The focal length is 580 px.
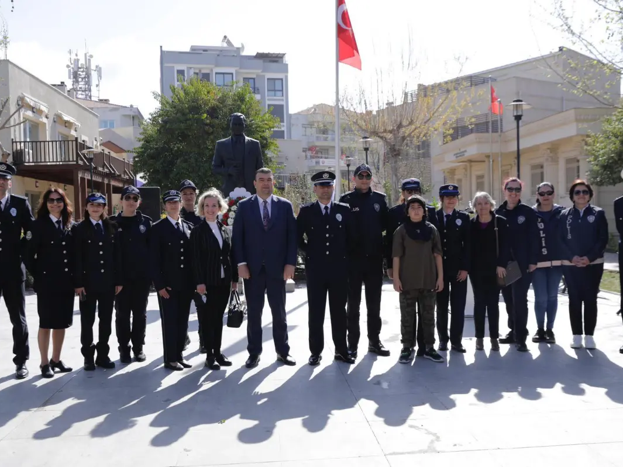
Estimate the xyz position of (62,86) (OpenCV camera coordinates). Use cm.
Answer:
(-1782, -1057, 4142)

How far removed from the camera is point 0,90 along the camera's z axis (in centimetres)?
2368

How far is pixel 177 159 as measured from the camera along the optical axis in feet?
96.8

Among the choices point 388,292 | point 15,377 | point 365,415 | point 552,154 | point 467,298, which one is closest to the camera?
point 365,415

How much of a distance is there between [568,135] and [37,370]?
24.5 metres

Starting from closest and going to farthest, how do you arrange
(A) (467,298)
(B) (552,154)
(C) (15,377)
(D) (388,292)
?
(C) (15,377) → (A) (467,298) → (D) (388,292) → (B) (552,154)

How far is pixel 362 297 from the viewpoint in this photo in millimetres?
11351

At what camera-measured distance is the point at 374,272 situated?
6.36m

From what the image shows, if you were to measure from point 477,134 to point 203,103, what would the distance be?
1438 centimetres

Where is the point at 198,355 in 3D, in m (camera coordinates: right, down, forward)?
(-1.29, 1.39, 6.59)

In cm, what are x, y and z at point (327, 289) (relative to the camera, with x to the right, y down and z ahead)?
(17, 59, 621)

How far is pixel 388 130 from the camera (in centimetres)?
2655

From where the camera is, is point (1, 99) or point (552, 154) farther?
point (552, 154)

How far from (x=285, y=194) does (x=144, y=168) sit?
12.3 m

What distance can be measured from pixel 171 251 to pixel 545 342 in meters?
4.48

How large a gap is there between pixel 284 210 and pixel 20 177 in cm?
2359

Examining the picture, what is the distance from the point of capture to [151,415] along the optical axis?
14.8 feet

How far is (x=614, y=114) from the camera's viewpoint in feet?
70.8

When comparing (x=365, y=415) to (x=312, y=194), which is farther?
(x=312, y=194)

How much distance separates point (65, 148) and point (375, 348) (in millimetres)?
23618

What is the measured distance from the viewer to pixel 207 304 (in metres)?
5.90

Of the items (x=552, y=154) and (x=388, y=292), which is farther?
(x=552, y=154)

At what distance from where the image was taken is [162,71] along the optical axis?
56.8 metres
